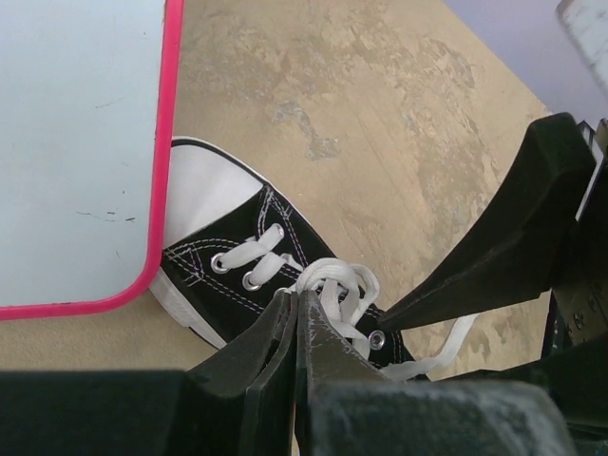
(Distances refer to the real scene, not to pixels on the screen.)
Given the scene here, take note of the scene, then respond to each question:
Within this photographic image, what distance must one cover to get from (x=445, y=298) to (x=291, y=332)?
0.091 metres

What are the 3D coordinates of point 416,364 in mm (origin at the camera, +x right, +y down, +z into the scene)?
(60, 72, 212)

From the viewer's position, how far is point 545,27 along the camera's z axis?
488 millimetres

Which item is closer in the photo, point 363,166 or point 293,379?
point 293,379

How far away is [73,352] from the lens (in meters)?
0.183

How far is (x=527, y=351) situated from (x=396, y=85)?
263 mm

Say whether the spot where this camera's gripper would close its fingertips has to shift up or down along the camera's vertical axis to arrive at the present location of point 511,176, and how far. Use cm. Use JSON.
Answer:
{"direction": "up", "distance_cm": 4.3}

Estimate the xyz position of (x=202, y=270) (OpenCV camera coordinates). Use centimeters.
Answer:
(-4.6, 1.9, 18.8)

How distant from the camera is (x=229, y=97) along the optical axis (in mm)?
287

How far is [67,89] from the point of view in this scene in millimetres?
133

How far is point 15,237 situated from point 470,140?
0.390 meters

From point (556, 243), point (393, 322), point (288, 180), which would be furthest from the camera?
point (288, 180)

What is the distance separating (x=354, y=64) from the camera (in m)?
0.371

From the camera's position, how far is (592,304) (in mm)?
131

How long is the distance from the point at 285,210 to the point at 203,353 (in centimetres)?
8.6

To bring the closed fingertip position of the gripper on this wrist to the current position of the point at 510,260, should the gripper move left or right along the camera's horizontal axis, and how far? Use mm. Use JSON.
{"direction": "right", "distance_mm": 75}

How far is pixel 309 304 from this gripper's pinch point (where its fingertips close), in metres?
0.026

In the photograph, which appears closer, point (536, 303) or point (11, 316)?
point (11, 316)

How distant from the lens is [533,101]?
522 mm

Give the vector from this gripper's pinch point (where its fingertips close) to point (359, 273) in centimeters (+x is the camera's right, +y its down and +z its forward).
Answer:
(3.0, -0.4, 5.6)

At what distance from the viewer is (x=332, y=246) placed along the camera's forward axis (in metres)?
0.274

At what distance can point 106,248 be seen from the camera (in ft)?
0.519

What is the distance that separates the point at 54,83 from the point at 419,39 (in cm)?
41.2

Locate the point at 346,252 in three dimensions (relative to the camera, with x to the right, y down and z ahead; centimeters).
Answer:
(2.9, 1.6, 27.7)

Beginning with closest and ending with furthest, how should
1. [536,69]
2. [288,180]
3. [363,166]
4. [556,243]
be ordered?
[556,243] → [288,180] → [363,166] → [536,69]

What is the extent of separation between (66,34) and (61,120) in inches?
1.04

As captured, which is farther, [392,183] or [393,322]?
[392,183]
